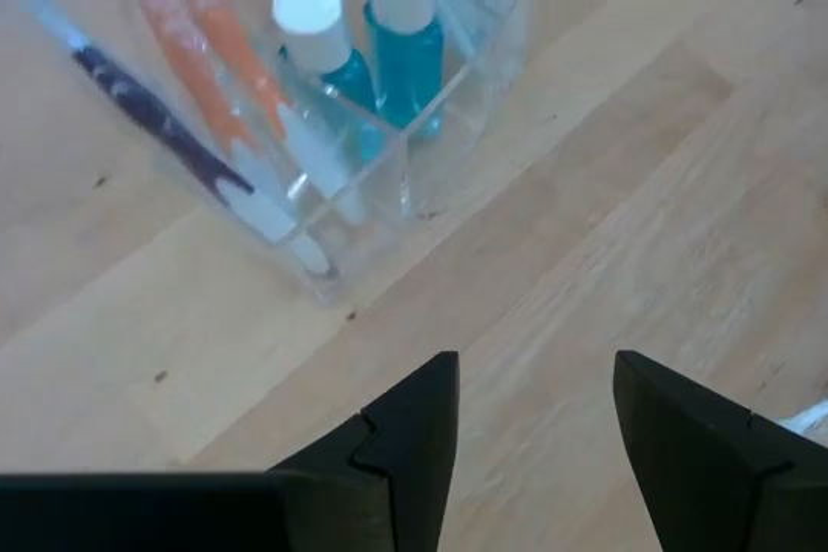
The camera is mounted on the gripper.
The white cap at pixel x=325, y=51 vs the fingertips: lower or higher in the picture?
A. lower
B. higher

B. higher

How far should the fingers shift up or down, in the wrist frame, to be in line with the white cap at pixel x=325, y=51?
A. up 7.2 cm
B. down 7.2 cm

A. up 7.2 cm

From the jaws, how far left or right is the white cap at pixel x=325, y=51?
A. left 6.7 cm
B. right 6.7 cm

A. left 6.7 cm

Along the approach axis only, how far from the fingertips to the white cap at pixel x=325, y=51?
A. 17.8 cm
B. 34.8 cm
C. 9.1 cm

C. 9.1 cm

